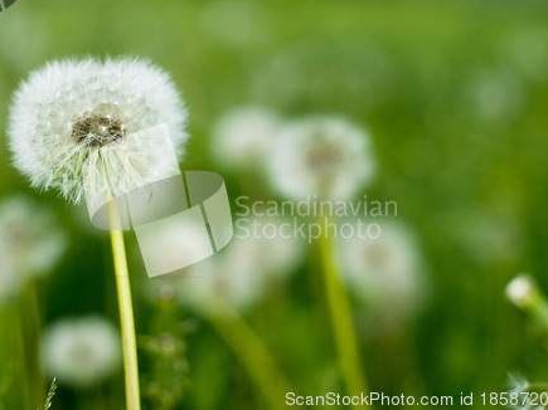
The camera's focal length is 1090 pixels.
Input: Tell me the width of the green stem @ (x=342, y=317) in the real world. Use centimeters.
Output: To grasp the green stem @ (x=342, y=317), the gripper must open about 0.7 centimeters.
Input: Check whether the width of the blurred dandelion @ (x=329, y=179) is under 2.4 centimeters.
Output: No.
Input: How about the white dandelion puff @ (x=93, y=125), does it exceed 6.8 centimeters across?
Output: No.
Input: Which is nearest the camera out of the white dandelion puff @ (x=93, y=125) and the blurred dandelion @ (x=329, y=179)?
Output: In the comparison between the white dandelion puff @ (x=93, y=125) and the blurred dandelion @ (x=329, y=179), the closer to the camera is the white dandelion puff.
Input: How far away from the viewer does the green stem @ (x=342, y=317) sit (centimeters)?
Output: The estimated depth of the green stem @ (x=342, y=317) from the camera is 39.7 centimeters.
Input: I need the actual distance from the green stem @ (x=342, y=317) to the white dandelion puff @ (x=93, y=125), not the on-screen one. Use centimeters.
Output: The distance from the green stem @ (x=342, y=317) to the white dandelion puff @ (x=93, y=125) is 14.2 centimeters.
